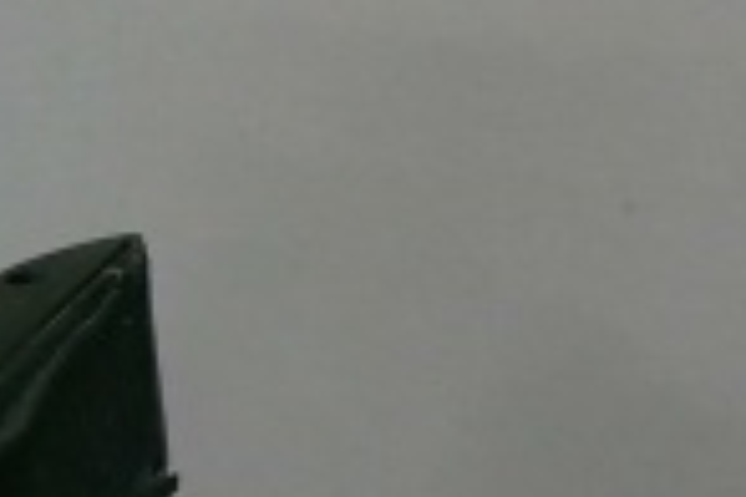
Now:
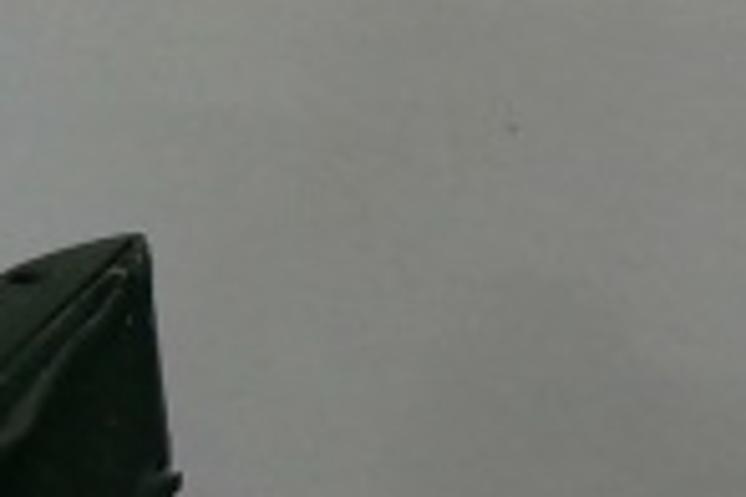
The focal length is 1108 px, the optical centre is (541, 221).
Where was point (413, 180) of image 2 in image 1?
[530, 249]
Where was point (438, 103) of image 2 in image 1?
[555, 176]
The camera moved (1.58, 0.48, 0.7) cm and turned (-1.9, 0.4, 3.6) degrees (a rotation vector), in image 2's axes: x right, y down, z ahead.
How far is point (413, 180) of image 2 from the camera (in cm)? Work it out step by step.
Same point in image 1: (530, 249)
Lens distortion: small
Without the rotation = (530, 249) rotated by (1.9, -0.4, -3.6) degrees = (523, 213)
Disparity in x = 523 - 413 = 110 px
Pixels from centre = 523 - 541 = -18 px
Depth = (focal length * move right - pixels from centre * move ahead) / disparity = (1108 * 1.58 - (-18) * 0.7) / 110 = (1750.64 - (-12.6)) / 110 = 1763.24 / 110 = 16.0 cm
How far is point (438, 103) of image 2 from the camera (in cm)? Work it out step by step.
Same point in image 1: (555, 176)
Lens distortion: small
Without the rotation = (555, 176) rotated by (1.9, -0.4, -3.6) degrees = (543, 139)
Disparity in x = 543 - 438 = 105 px
Pixels from centre = 543 - 541 = 2 px
Depth = (focal length * move right - pixels from centre * move ahead) / disparity = (1108 * 1.58 - 2 * 0.7) / 105 = (1750.64 - 1.4) / 105 = 1749.24 / 105 = 16.7 cm
